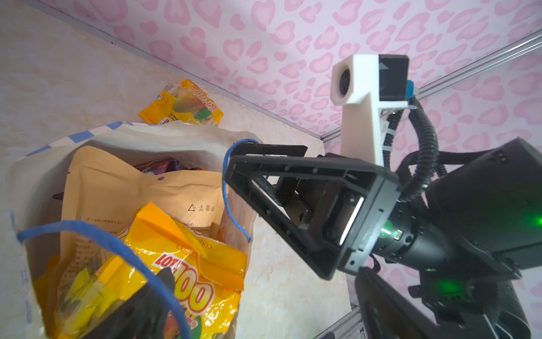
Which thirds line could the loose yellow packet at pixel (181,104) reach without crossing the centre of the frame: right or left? left
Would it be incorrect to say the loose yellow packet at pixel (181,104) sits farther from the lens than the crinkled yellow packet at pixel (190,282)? no
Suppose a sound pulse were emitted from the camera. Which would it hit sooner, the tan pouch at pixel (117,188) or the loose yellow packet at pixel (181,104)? the tan pouch
